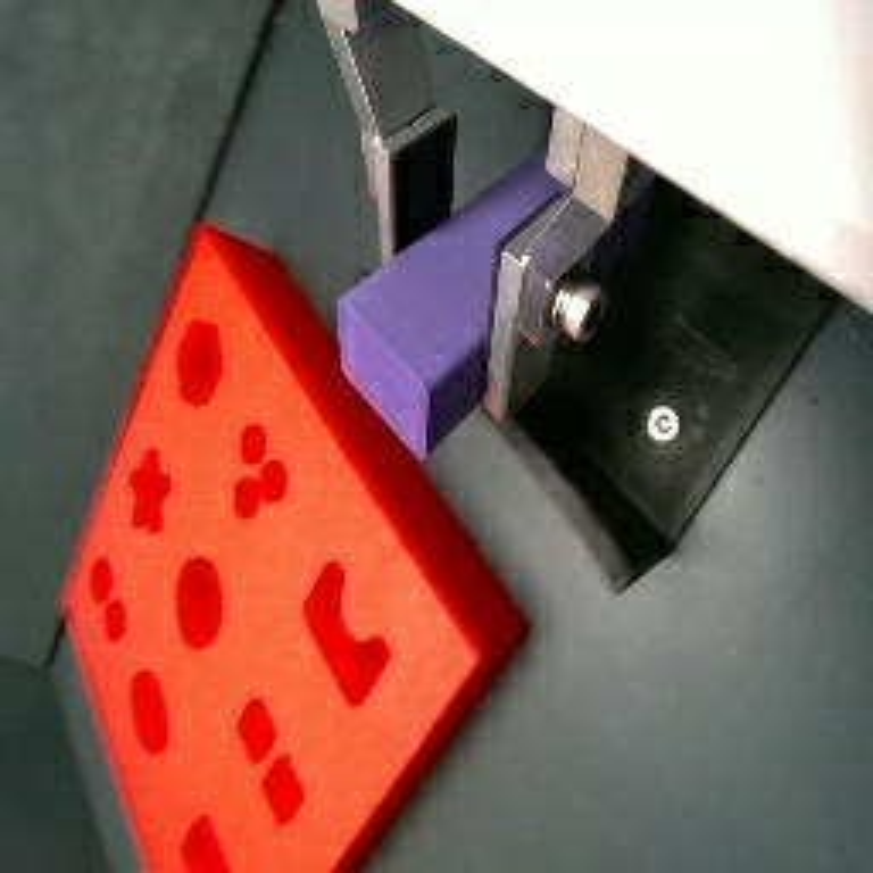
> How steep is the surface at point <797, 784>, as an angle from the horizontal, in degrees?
0
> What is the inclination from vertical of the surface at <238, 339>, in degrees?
90
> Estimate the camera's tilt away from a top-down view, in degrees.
32
